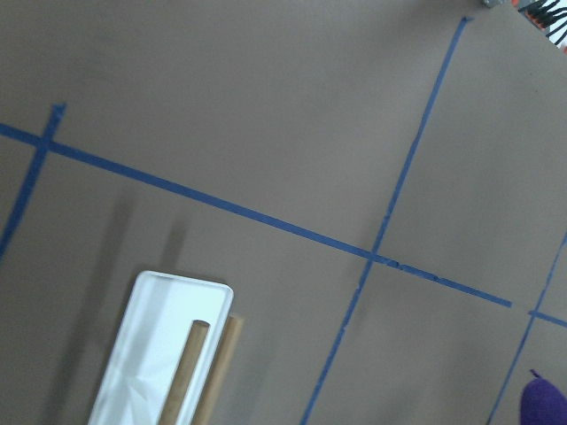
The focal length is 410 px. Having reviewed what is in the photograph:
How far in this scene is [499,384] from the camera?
28.67 inches

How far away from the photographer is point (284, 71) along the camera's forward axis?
45.6 centimetres

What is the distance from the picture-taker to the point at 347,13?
18.74 inches

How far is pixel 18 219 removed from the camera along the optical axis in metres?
0.373

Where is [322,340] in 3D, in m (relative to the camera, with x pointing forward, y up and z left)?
(0.545, -0.166, -0.052)

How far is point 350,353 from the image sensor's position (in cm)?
56.9

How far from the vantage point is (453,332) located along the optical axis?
2.134 feet

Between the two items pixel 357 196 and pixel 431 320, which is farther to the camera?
pixel 431 320

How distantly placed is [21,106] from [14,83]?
20 millimetres

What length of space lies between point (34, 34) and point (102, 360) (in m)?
0.318

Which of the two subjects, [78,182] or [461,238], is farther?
[461,238]

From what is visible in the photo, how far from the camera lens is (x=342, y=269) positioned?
0.537m

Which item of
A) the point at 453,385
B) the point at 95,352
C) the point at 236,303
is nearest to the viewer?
the point at 95,352

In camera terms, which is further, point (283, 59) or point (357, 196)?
point (357, 196)

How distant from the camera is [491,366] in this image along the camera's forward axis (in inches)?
27.89

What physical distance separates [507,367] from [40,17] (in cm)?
84.0

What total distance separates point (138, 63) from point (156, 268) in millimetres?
206

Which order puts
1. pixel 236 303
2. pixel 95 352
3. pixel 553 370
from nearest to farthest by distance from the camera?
1. pixel 95 352
2. pixel 236 303
3. pixel 553 370

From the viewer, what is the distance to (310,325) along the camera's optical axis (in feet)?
1.746

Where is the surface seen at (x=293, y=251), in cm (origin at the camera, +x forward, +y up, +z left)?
(50.2, -4.4, -1.2)

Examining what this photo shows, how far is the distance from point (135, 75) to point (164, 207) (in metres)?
0.131

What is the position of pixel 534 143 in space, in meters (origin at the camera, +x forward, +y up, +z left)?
(0.654, 0.113, -0.399)

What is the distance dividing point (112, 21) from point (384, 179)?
357 mm
